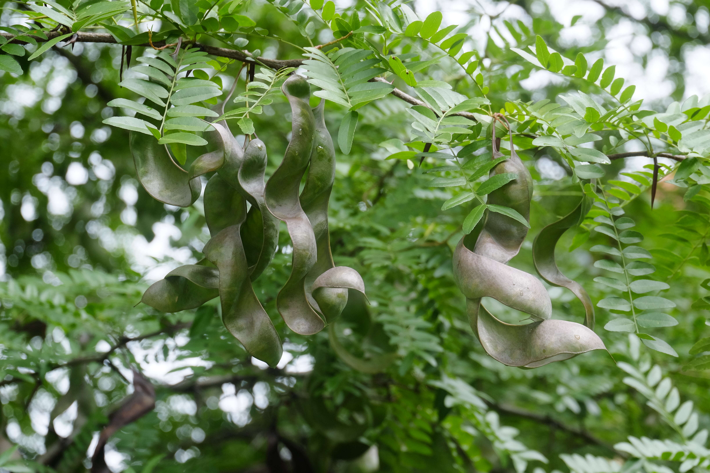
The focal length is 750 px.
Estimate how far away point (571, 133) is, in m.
0.60
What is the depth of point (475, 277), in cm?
52.0
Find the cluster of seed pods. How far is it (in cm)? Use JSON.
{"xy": [254, 228], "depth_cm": 58.2}
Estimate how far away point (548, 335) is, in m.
0.51
